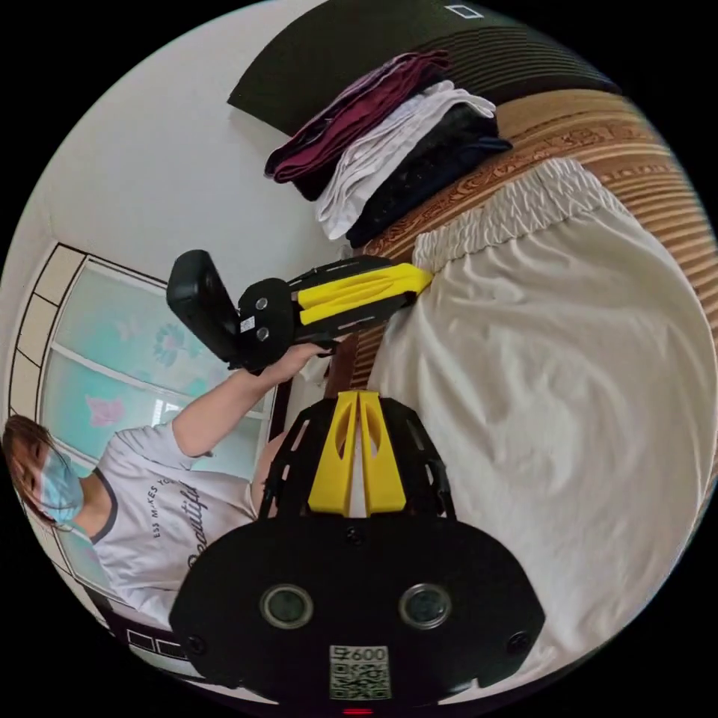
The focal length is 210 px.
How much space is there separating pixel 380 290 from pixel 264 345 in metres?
0.108

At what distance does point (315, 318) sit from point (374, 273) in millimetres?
63

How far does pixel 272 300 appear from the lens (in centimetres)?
17.8

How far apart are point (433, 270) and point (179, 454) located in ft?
1.429

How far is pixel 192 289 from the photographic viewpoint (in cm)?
10.2

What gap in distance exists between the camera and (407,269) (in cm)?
16.8

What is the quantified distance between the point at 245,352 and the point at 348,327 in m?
0.094

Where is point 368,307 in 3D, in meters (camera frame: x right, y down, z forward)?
(0.008, -0.050, 0.167)

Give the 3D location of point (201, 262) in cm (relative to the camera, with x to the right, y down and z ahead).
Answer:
(-10.4, -6.9, 10.6)

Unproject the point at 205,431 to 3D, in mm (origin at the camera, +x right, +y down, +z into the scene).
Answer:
(-229, 94, 258)

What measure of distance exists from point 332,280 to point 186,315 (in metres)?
0.120

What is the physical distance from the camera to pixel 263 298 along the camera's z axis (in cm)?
18.1

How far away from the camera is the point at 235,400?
24.8 centimetres

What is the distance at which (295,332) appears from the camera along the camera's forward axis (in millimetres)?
170

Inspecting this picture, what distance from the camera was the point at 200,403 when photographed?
10.17 inches

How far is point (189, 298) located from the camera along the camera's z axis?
0.337 ft

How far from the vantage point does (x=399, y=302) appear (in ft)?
0.542
